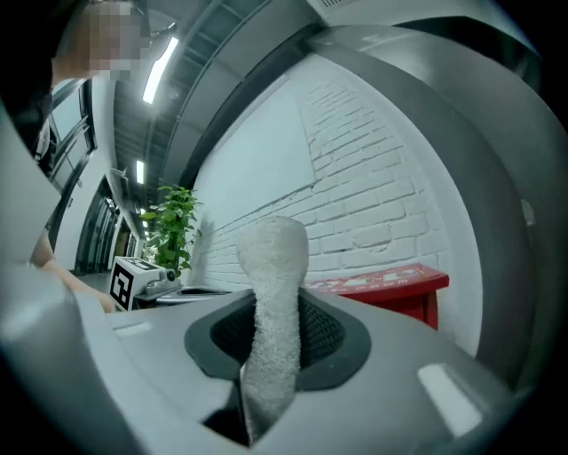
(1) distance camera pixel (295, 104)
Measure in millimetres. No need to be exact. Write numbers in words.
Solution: eight hundred fifty-one millimetres
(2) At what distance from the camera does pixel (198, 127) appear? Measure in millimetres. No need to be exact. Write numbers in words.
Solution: one thousand nine hundred eighteen millimetres
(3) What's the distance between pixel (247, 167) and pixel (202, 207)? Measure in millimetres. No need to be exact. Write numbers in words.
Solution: one thousand sixty-six millimetres
